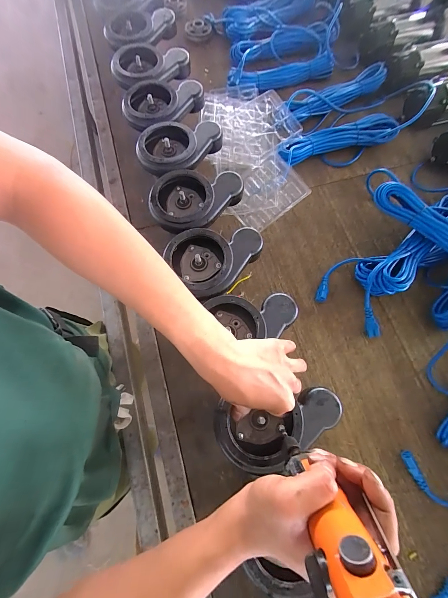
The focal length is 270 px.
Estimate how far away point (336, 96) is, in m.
0.755
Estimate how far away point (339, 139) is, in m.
0.705
